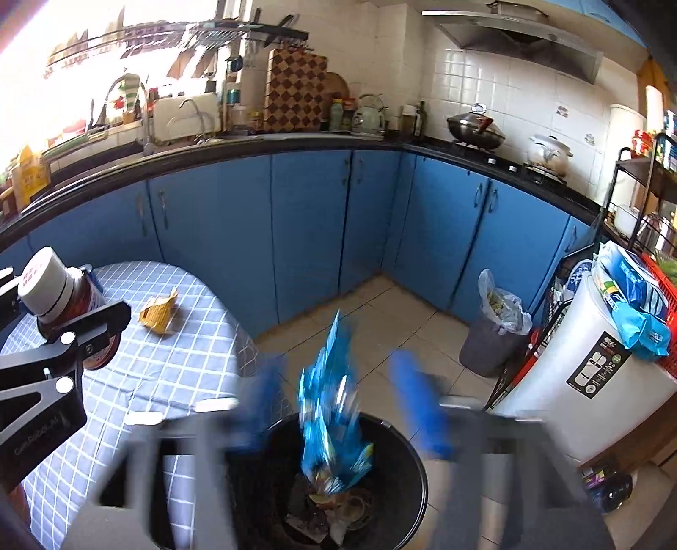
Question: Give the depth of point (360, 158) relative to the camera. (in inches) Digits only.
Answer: 37.9

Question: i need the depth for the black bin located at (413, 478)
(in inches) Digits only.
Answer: 10.0

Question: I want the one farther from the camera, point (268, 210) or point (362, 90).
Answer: point (362, 90)

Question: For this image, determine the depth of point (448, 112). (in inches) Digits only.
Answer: 50.4

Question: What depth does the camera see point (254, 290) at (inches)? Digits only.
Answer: 36.2

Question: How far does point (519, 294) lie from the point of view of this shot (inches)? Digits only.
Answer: 38.0

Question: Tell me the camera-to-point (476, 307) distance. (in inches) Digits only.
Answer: 45.5

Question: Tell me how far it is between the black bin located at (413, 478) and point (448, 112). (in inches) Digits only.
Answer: 71.2

